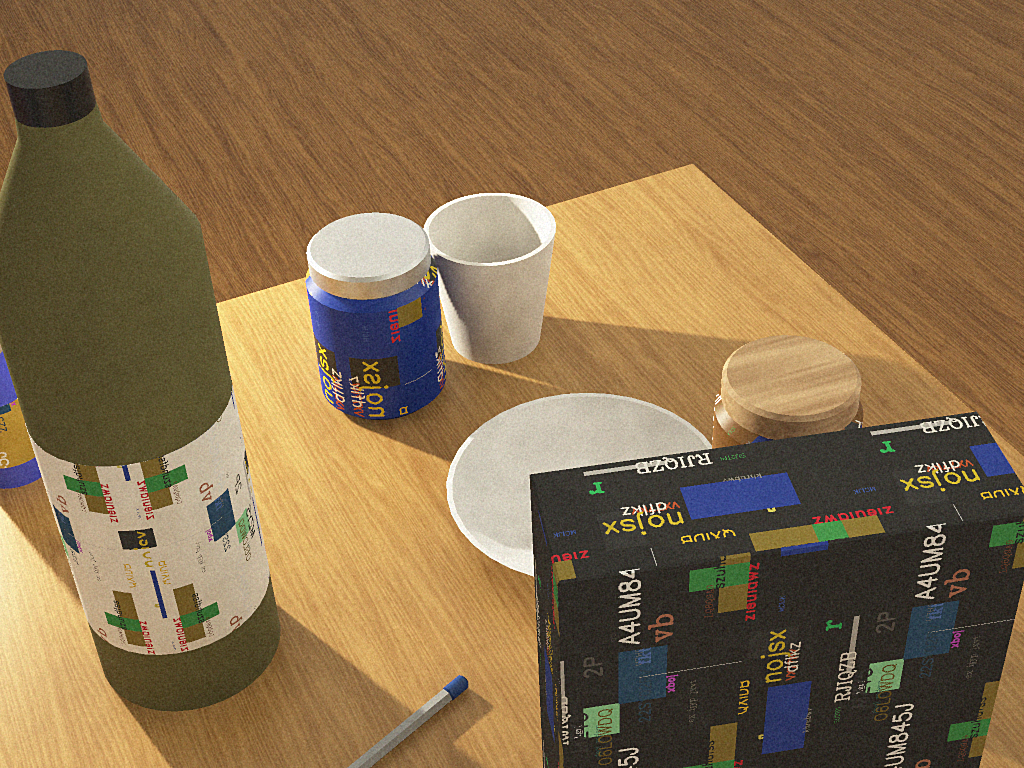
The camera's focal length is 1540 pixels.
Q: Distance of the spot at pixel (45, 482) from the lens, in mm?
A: 661
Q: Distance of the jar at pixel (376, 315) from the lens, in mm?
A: 832
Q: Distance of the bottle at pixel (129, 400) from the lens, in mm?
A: 610
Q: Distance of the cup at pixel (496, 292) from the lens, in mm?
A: 879
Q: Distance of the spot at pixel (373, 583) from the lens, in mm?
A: 786
